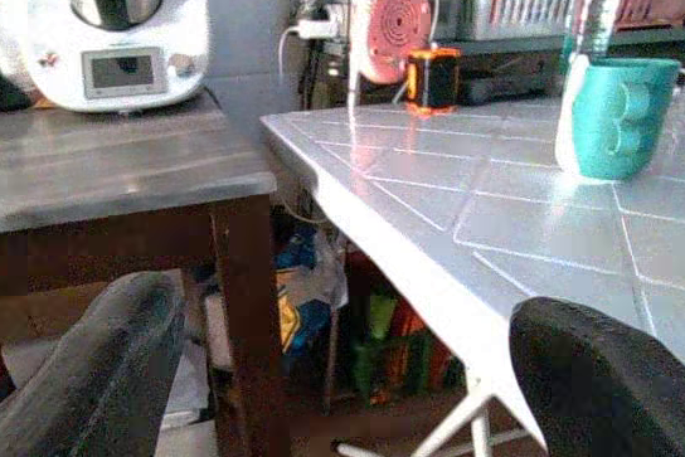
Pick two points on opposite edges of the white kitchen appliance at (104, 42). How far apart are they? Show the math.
True span ≈ 28.2 cm
Opposite edges: (19, 42), (209, 42)
Apparent span = 209 − 19 = 190 px
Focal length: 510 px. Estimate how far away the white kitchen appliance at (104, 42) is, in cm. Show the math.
Distance = focal length × true span / apparent span = 510 × 28.2 / 190 = 75.7 cm
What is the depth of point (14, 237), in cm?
45.4
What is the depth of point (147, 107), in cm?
78.1
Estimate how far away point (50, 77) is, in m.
0.757
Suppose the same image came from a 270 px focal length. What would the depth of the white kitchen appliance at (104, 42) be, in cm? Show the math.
Distance = focal length × true span / apparent span = 270 × 28.2 / 190 = 40.1 cm
